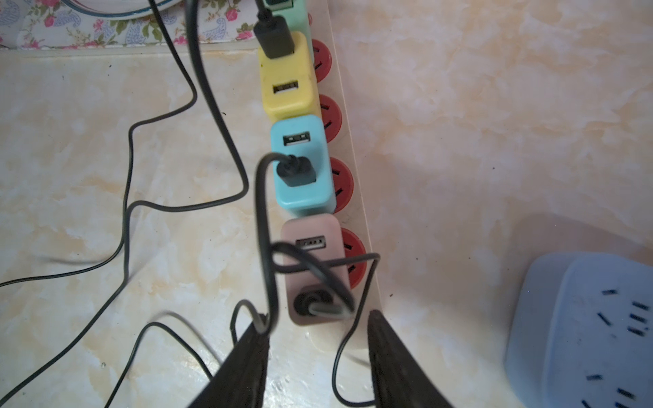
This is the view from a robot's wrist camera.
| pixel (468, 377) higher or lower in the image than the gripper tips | lower |
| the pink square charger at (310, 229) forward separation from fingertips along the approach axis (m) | 0.02 |
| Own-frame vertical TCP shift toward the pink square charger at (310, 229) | up |
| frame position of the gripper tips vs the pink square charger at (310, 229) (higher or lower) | lower |
